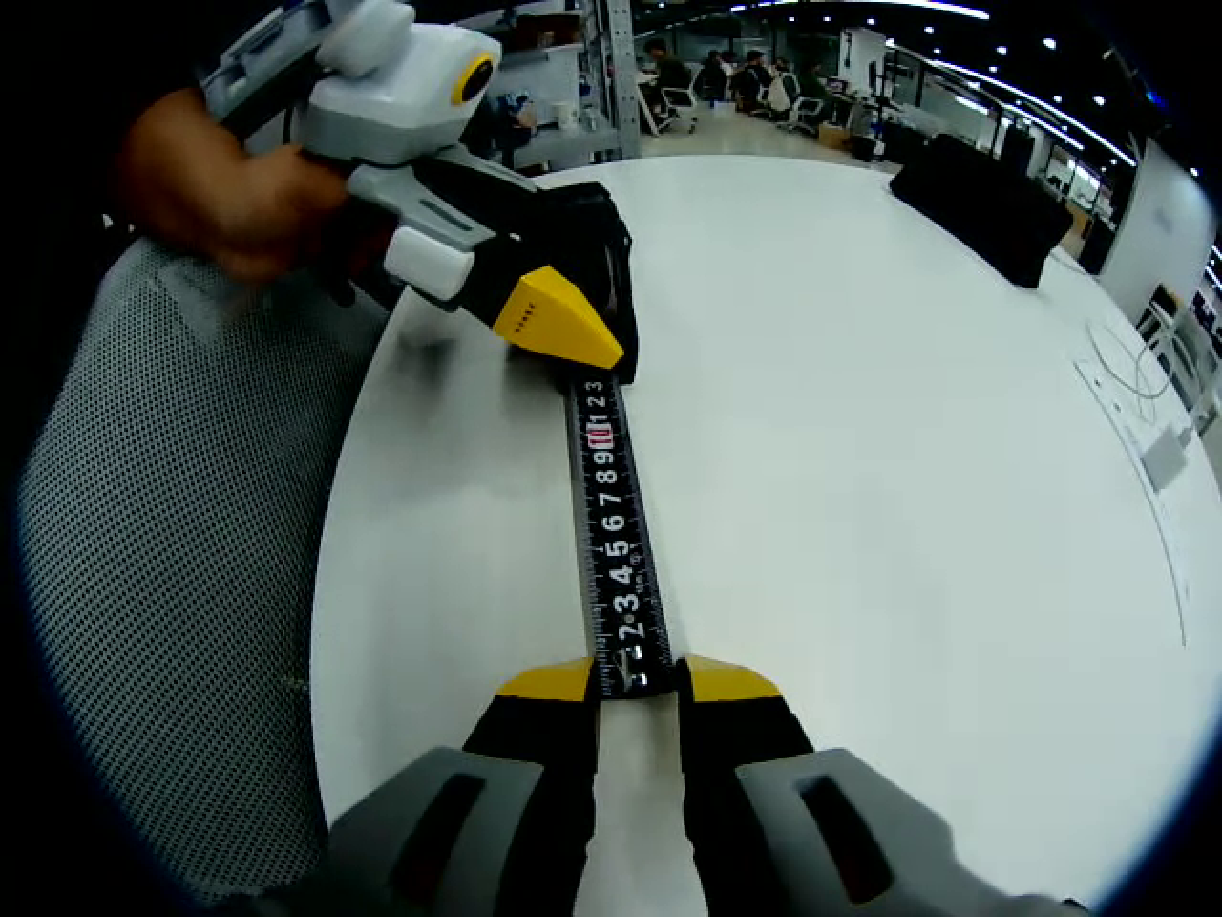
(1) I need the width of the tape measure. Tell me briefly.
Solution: It measures about 2.5 cm.
